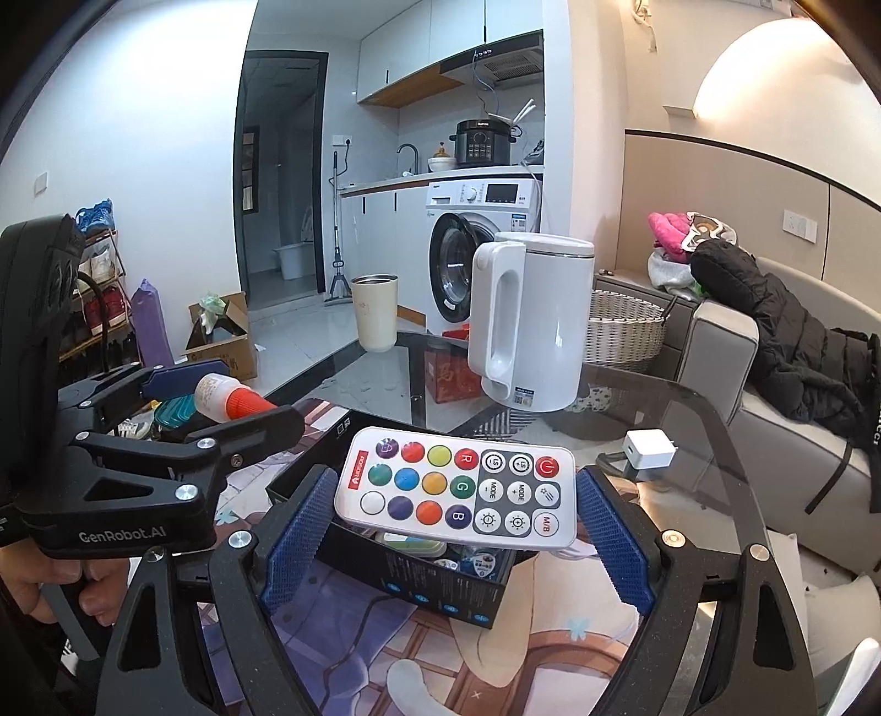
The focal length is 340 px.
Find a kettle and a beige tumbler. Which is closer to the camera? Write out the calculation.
Kettle: pixel (531, 325), depth ≈ 39.6 cm
Beige tumbler: pixel (374, 314), depth ≈ 55.5 cm
Compare the depths: 39.6 < 55.5
Closer: kettle
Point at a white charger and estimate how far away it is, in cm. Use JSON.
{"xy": [650, 449], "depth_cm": 33.5}
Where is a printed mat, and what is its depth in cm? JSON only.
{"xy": [352, 622], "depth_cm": 18.8}
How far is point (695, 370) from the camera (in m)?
0.69
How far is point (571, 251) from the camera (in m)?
0.35
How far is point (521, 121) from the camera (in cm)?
129.3
